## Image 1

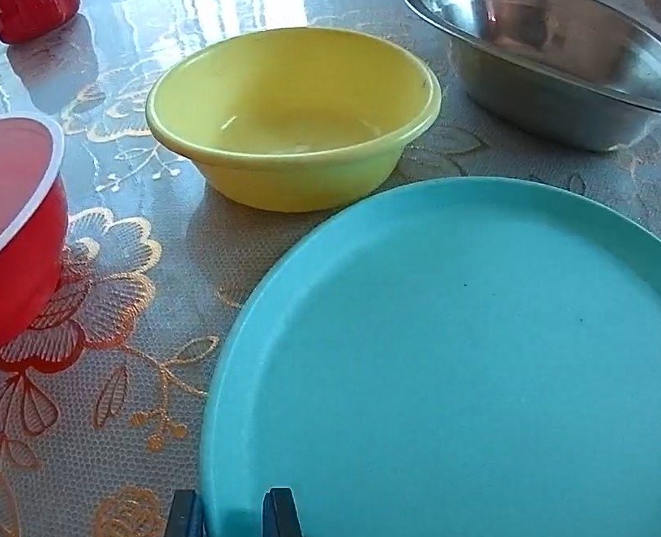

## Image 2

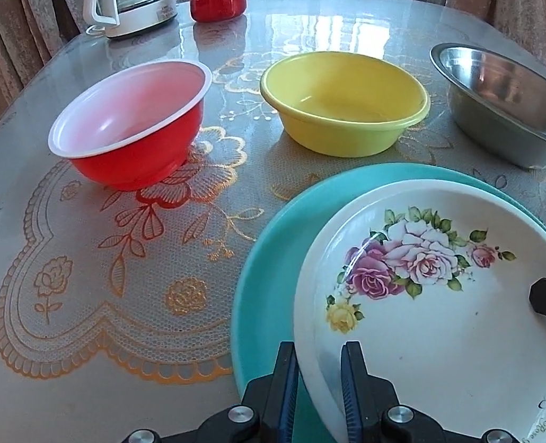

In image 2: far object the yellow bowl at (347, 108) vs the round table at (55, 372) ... The yellow bowl.
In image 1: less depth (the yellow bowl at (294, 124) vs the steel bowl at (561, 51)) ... The yellow bowl.
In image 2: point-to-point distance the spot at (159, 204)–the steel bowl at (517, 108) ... 33.2cm.
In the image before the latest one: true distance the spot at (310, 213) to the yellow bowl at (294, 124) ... 6.1cm.
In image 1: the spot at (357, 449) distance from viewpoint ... 13.3cm.
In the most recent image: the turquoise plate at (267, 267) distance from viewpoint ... 15.5cm.
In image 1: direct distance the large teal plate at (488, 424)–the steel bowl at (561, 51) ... 25.5cm.
